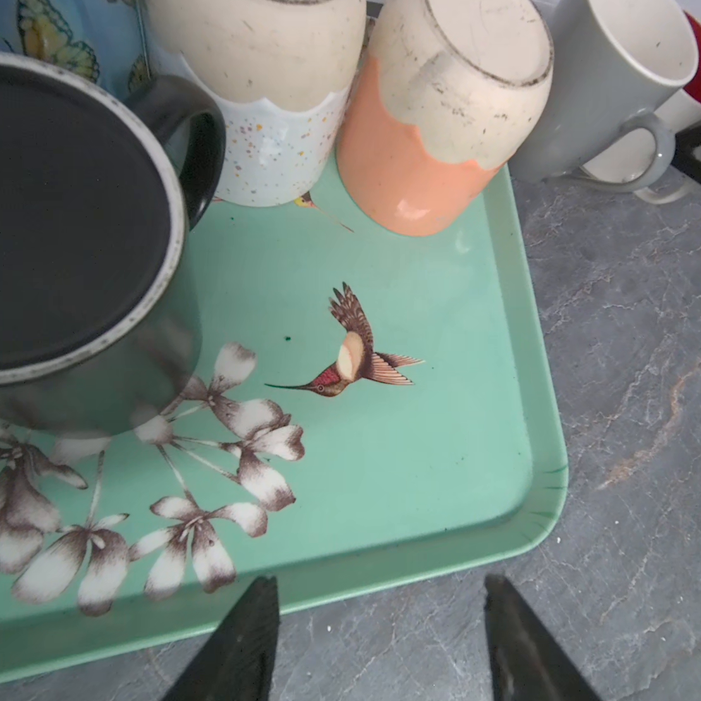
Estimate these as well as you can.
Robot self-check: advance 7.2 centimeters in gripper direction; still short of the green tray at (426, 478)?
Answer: Yes.
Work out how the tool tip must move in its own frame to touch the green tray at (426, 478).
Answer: 2.3 centimeters to the right, 6.8 centimeters down, 10.7 centimeters forward.
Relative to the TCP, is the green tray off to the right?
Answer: Yes.
